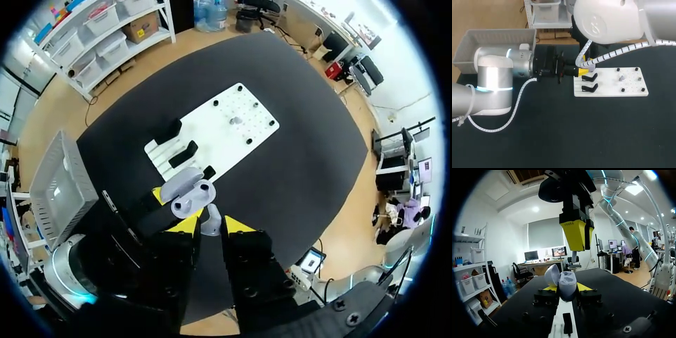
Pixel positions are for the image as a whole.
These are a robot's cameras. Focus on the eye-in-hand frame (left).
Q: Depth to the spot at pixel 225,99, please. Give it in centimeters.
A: 34.2 centimeters
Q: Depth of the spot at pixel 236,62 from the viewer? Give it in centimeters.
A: 36.7 centimeters
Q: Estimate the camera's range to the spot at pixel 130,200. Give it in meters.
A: 0.301 meters
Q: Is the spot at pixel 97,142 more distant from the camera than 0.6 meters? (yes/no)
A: no
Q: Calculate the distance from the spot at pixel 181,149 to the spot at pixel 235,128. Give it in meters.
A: 0.130 meters
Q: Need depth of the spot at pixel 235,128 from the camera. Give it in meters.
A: 0.333 meters
